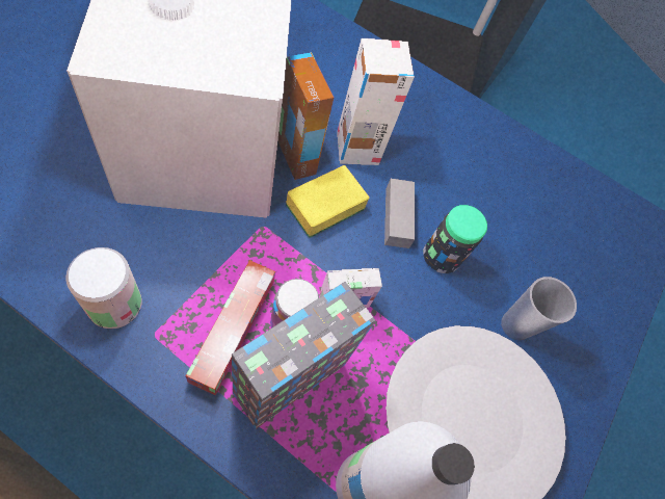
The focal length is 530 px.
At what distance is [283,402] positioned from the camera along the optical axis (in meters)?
0.661

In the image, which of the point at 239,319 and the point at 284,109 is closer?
the point at 239,319

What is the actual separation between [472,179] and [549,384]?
0.371 metres

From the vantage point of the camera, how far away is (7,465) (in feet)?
3.753

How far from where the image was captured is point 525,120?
234.5 cm

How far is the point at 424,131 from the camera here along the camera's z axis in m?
0.987

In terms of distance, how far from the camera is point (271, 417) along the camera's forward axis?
71.0cm

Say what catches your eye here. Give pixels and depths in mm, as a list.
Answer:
- plate (483, 408): 763 mm
- can (104, 287): 644 mm
- box (231, 327): 721 mm
- cup (547, 301): 791 mm

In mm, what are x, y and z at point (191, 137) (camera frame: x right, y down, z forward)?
(-180, -143, 676)

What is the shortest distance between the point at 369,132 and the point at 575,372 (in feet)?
1.598

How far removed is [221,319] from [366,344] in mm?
213

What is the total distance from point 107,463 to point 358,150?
46.33 inches

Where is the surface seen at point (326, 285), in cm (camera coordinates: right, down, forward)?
(-0.8, 5.0, 74.2)

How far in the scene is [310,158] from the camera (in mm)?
852

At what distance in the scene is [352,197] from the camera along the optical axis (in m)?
0.848

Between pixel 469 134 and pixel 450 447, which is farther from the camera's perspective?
pixel 469 134

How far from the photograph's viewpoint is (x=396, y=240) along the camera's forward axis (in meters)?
0.847

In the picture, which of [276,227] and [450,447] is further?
[276,227]
